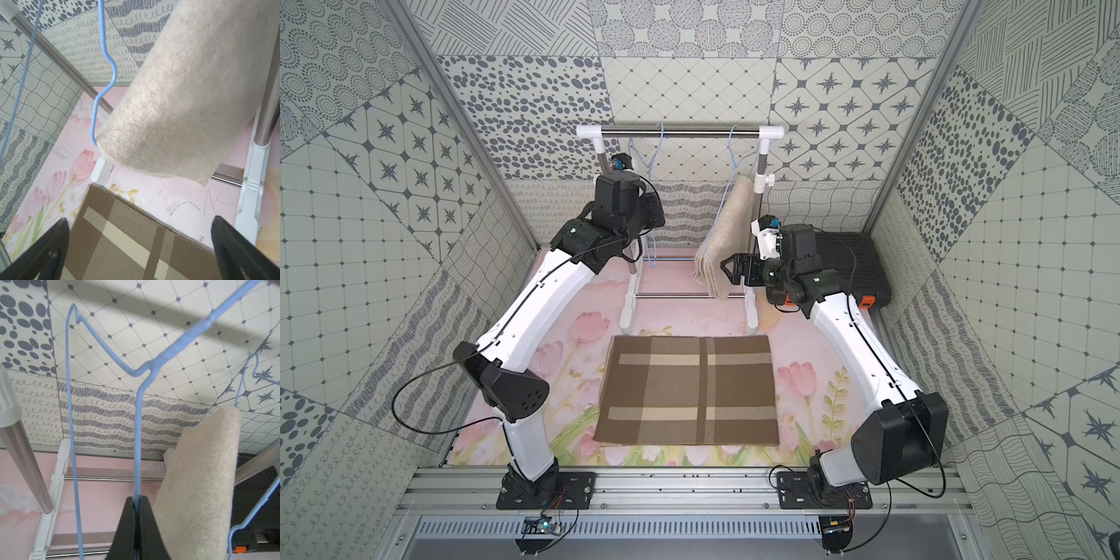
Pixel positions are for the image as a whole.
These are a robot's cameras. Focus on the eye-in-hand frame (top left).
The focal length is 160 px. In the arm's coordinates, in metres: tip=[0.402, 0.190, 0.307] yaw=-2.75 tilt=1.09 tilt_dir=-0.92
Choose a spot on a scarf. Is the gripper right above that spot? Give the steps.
Scarf: at (183, 97)
Where the gripper would land: (203, 240)
Gap right in the image ≈ 0.037 m (as if seen from straight overhead; perspective puts the point's pixel left of the landing spot)
Gap up in the image ≈ 0.102 m
Image right, in the arm's axes = (cos(yaw), sin(yaw)) = (cos(-2.75), sin(-2.75)) = (-0.924, -0.382)
Image up, in the arm's axes = (-sin(yaw), cos(yaw)) = (0.382, -0.924)
Move = gap right · image right + gap up · image up = 0.037 · (-0.924, -0.382) + 0.102 · (0.382, -0.924) = (0.005, -0.108) m
Goal = tip + move = (0.402, 0.190) + (0.005, -0.108) = (0.407, 0.082) m
Length of the move = √(0.005² + (-0.108)²) = 0.108 m
Lined up (within 0.02 m)? 0.108 ≥ 0.02, so no
